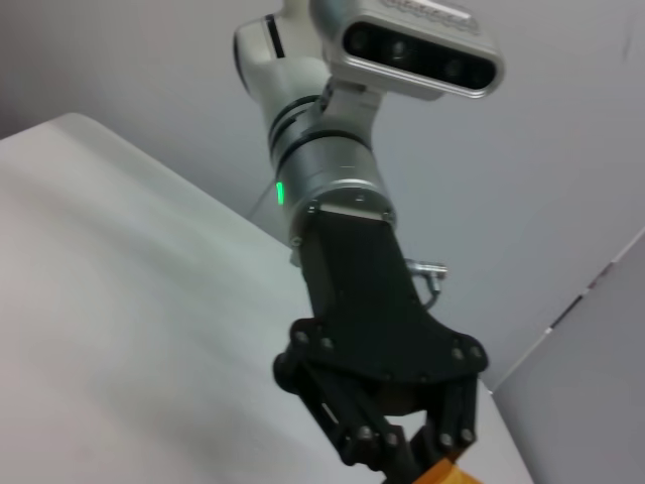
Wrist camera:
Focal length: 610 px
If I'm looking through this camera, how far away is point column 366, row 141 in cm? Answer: 37.6 cm.
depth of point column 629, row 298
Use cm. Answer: 81.9 cm.
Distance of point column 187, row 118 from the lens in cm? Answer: 77.7 cm.
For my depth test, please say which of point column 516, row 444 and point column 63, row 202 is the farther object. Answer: Point column 516, row 444.
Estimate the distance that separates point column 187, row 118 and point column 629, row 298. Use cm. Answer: 62.4 cm.
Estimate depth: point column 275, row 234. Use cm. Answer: 85.0 cm.
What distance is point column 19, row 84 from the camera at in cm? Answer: 75.5 cm.
